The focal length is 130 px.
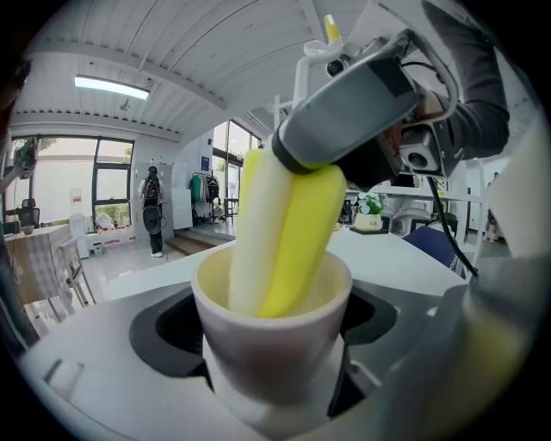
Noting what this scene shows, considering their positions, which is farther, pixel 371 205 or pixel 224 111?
pixel 224 111

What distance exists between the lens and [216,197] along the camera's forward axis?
3826mm

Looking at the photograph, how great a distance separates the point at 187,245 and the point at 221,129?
15.371ft

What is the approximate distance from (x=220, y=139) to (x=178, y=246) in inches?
170.60

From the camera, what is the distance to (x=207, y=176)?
11.763ft

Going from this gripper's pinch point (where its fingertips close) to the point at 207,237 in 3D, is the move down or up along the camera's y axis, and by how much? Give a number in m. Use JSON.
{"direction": "down", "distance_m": 0.333}

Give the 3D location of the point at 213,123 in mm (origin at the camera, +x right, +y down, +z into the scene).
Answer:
(-1271, -2052, 2279)

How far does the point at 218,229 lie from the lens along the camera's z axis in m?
2.952

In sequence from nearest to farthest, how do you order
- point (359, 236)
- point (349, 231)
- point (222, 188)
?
point (359, 236) < point (349, 231) < point (222, 188)

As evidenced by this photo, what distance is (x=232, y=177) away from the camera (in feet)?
17.111

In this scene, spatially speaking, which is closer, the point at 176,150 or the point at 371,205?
the point at 371,205

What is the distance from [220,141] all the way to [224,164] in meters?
0.903

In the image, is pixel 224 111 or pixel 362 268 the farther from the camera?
pixel 224 111

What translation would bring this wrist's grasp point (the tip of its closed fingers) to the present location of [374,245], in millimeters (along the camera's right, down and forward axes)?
(312, 32, 227)

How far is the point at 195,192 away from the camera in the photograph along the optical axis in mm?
3285

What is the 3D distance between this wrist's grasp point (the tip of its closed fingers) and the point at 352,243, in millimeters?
370

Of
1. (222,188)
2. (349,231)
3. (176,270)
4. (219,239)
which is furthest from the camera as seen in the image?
(222,188)

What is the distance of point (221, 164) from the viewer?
15.288 ft

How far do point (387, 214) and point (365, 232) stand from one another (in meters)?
0.669

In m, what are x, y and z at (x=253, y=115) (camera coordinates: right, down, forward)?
(-0.818, -4.537, 4.798)

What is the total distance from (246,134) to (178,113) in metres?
4.305

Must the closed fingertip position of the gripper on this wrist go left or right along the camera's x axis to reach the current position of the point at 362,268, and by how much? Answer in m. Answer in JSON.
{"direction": "right", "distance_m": 0.171}

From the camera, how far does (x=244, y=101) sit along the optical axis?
1802mm

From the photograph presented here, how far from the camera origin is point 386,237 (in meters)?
0.416

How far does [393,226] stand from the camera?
0.867 m

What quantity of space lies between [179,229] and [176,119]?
9.091 ft

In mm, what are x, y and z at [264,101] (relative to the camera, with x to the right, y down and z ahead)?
(-123, -1959, 1717)
